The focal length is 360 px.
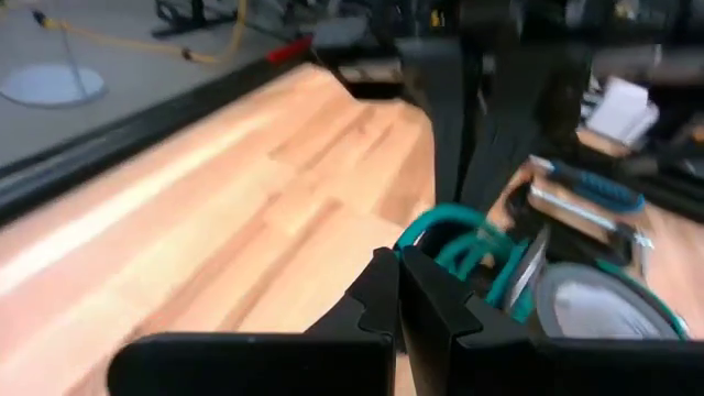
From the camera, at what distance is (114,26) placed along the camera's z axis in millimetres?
2362

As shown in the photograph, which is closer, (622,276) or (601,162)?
(622,276)

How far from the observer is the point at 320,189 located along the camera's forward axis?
38.3 cm

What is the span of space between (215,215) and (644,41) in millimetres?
314

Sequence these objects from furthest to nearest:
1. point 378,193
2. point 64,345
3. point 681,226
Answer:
point 681,226 → point 378,193 → point 64,345

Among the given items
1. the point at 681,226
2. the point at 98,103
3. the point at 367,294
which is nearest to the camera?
the point at 367,294

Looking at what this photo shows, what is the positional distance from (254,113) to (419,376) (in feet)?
1.433

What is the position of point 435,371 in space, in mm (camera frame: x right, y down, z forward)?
(15, 32, 67)

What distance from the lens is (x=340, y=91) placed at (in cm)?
56.0

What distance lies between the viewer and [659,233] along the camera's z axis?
465 millimetres

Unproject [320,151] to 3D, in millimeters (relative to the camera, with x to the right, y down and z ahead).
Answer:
(-42, -61, 434)

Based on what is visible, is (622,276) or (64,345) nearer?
(64,345)

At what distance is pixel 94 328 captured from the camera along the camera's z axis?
0.233 metres

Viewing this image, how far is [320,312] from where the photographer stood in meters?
0.278

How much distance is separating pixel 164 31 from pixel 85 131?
1260mm

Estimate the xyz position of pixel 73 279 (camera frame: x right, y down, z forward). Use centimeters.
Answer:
(-20.3, 5.6, 25.4)

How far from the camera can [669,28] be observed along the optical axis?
0.125 metres

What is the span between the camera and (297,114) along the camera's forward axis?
482 millimetres

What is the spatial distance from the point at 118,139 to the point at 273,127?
0.168m

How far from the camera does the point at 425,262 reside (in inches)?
3.54

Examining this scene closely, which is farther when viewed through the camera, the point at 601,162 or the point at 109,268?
the point at 601,162

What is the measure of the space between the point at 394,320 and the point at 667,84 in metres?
0.166

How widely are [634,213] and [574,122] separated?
1.464 ft
